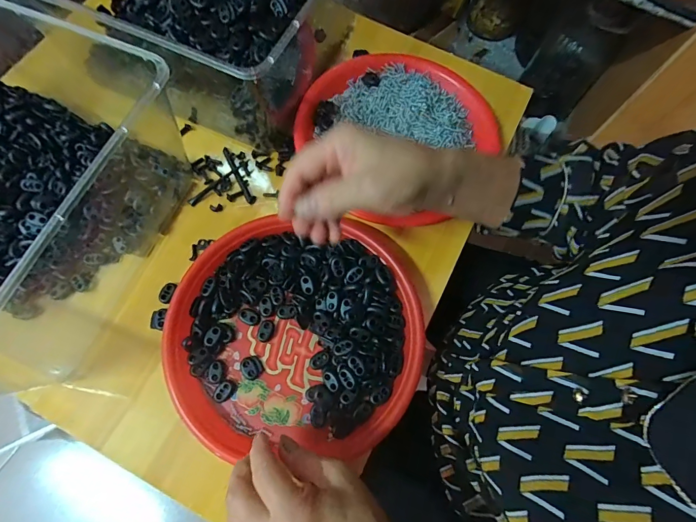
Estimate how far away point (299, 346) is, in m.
0.347
